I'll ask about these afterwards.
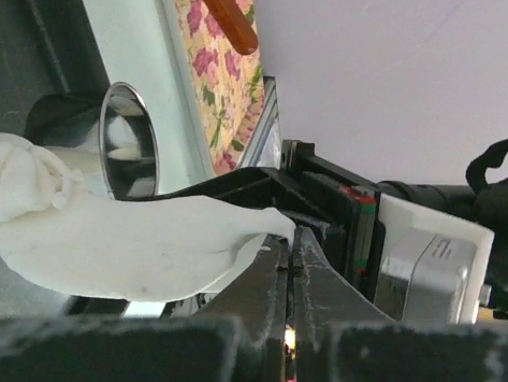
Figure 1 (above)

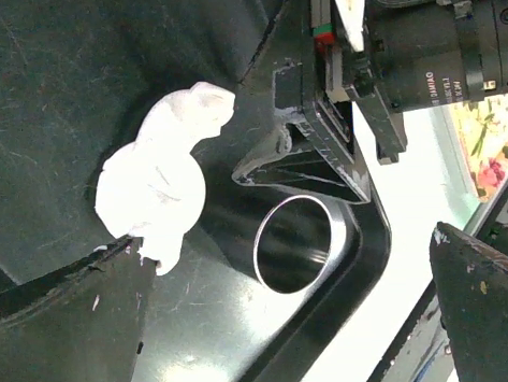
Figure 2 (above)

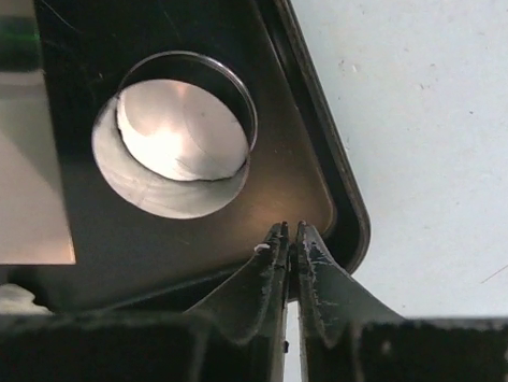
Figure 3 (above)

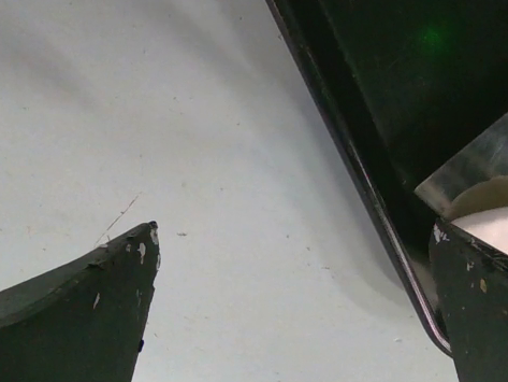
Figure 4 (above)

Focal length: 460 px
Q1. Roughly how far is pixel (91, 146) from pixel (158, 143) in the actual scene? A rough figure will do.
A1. 0.03 m.

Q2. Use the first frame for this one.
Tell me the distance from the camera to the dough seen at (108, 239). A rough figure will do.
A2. 0.14 m.

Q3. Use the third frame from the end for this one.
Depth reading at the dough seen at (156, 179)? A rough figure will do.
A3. 0.27 m.

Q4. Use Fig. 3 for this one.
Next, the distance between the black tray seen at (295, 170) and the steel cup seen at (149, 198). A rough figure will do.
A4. 0.08 m.

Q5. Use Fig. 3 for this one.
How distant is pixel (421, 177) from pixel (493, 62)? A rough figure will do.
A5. 0.07 m.

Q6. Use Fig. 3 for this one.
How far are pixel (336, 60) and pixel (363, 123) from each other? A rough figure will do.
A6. 0.03 m.

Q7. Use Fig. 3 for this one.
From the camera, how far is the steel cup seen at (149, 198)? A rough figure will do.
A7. 0.21 m.

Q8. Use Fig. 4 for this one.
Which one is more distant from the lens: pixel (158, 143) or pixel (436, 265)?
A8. Pixel (158, 143).

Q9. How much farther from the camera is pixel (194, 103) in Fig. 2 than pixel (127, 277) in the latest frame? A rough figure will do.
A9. 0.14 m.

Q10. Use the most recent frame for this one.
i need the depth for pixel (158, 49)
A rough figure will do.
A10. 0.18 m.

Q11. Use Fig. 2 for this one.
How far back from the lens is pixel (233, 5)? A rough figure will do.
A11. 0.29 m.

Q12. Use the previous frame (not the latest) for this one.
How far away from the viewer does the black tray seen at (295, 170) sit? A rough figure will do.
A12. 0.24 m.

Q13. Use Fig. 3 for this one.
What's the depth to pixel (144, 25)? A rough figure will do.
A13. 0.21 m.

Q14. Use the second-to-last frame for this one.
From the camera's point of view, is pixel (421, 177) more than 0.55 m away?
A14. No.

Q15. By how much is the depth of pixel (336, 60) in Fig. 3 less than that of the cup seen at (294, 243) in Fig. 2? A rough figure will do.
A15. 0.12 m.

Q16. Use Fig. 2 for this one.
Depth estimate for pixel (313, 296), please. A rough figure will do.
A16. 0.38 m.

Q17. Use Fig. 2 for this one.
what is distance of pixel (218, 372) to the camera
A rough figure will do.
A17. 0.33 m.

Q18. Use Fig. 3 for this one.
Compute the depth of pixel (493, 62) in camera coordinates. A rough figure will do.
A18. 0.21 m.

